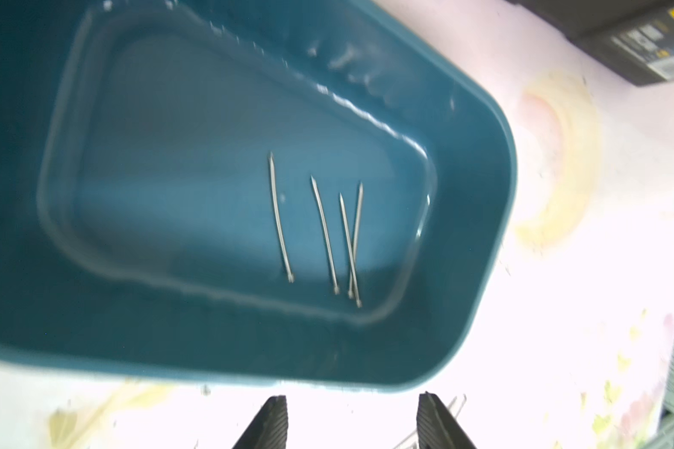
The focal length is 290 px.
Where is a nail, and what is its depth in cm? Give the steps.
Location: (336, 290)
Edge pixels: (314, 178), (337, 294)
Size in pixels = sqrt((337 - 314)^2 + (294 - 178)^2) = 118 px
True size ≈ 7.7 cm
Depth = focal length * true size / size in pixels = 290 * 7.7 / 118 = 18.9 cm
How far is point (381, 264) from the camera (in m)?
0.22
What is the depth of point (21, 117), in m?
0.12
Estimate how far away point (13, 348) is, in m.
0.10
